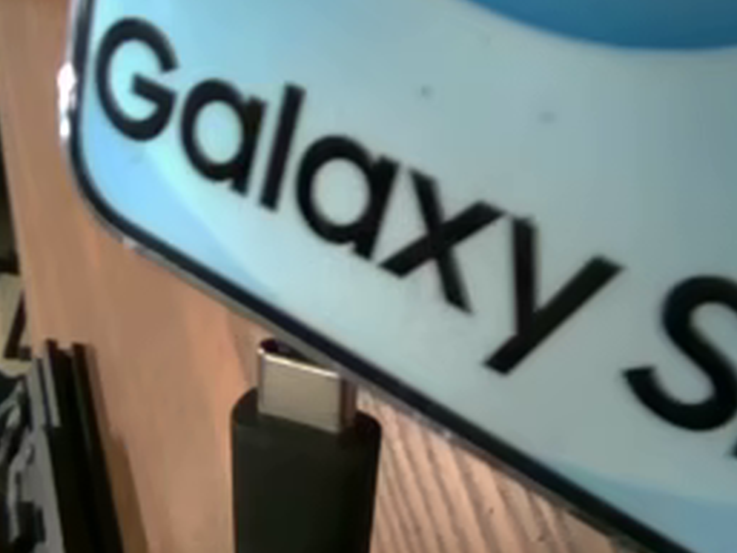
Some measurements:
> Hey, which is nearer the camera, point (x=124, y=371) or point (x=715, y=319)? Answer in JSON.
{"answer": "point (x=715, y=319)"}
> Hey, which is nearer the camera, point (x=402, y=73) or point (x=477, y=514)? Answer in JSON.
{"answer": "point (x=402, y=73)"}
> How far back from the lens is point (x=248, y=153)? Answer in cm. Answer in JSON.
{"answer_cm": 6.3}
> Measure the straight-line distance from point (x=715, y=319) to point (x=491, y=84). Answer in cm. Answer in JSON.
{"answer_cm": 1.7}
> Estimate the distance between the camera and point (x=491, y=84). Answer in cm. Answer in JSON.
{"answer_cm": 5.3}
> Find the depth of point (x=87, y=18). Answer in cm. Answer in JSON.
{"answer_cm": 6.8}
> Kindly provide the distance between point (x=402, y=73) and point (x=477, y=514). Answer in cm. Answer in JSON.
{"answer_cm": 18.7}
